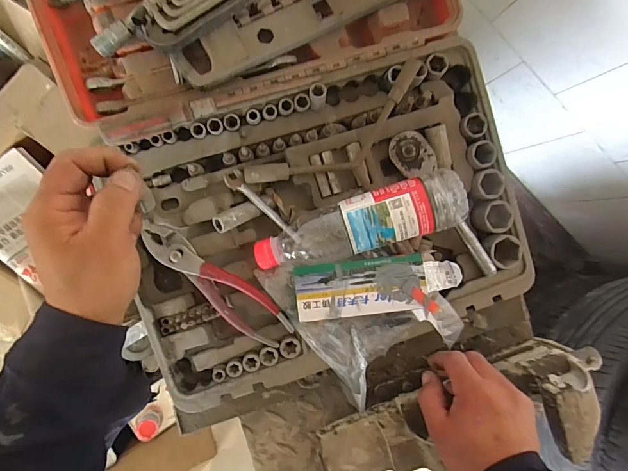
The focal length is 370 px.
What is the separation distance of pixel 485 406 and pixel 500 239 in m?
0.207

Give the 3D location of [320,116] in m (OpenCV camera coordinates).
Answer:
(0.008, -0.141, 0.437)

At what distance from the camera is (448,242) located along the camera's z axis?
1.556 feet

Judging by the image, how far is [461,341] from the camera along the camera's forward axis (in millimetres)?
507

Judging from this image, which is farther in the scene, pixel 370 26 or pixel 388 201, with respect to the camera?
pixel 370 26

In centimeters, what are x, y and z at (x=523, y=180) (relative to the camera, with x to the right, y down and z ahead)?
(61.2, -16.2, 108.4)

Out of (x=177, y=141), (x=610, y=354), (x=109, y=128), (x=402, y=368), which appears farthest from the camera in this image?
(x=610, y=354)

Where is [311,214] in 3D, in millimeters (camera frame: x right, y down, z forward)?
(-3, -24, 424)

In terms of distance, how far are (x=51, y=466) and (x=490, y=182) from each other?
0.500 m

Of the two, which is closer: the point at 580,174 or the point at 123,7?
the point at 123,7

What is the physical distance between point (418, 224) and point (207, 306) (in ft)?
0.820

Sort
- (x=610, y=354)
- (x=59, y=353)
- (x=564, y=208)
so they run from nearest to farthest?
(x=59, y=353)
(x=610, y=354)
(x=564, y=208)

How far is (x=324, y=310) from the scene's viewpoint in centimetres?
40.3

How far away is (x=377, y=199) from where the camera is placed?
1.246ft

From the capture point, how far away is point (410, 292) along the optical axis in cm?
40.5

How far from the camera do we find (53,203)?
0.245m

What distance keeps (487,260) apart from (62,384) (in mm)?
439

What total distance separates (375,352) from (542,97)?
72.7cm

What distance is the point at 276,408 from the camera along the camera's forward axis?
0.480m

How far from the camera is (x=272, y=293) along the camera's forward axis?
42.7cm

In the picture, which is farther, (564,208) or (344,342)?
(564,208)

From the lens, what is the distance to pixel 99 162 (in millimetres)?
265

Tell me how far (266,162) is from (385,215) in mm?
155
